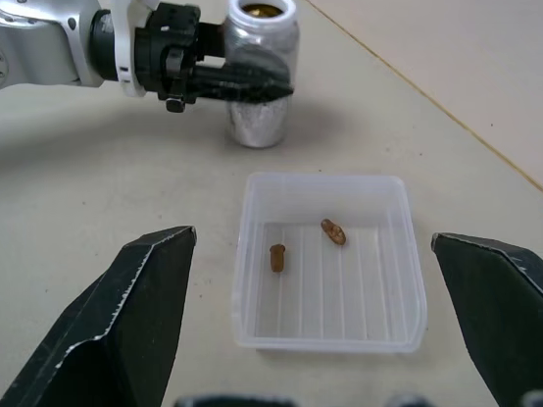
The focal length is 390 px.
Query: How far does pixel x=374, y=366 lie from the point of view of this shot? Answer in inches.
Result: 8.7 inches.
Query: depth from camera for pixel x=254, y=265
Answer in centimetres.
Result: 26.4 centimetres.
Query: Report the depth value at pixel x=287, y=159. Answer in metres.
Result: 0.323 metres.
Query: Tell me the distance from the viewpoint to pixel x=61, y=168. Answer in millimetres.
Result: 321 millimetres.
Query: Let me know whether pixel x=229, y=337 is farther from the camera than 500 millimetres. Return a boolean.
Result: False
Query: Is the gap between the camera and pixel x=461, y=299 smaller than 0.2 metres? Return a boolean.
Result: True
